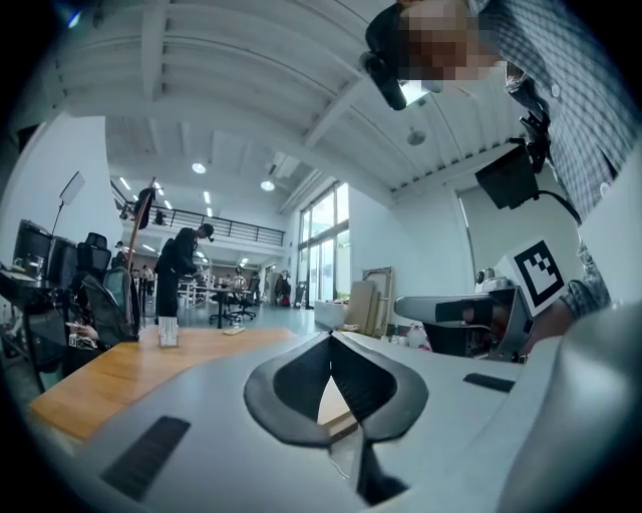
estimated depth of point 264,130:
132 centimeters.
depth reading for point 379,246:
296 centimeters.
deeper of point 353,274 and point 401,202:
Point 353,274.
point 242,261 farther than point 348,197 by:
196 centimeters.
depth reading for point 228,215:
534 centimeters.
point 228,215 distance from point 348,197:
476 centimeters.
